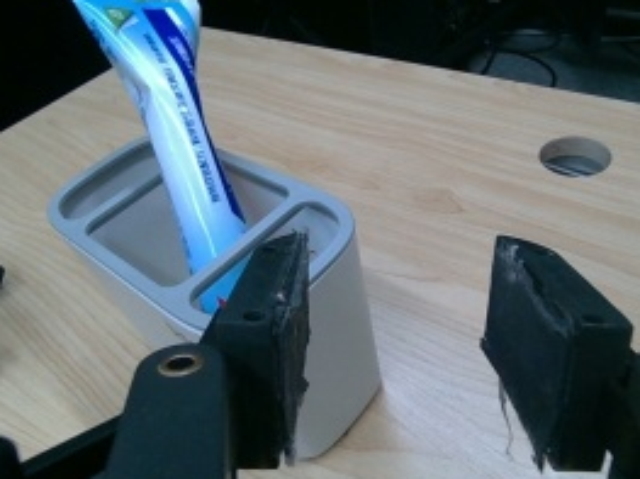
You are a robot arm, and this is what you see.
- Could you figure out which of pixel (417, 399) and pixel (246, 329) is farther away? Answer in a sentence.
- It would be pixel (417, 399).
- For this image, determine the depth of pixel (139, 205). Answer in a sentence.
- It's roughly 0.257 m from the lens.
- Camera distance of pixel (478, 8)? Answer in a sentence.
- The camera is 1.788 m from pixel (478, 8).
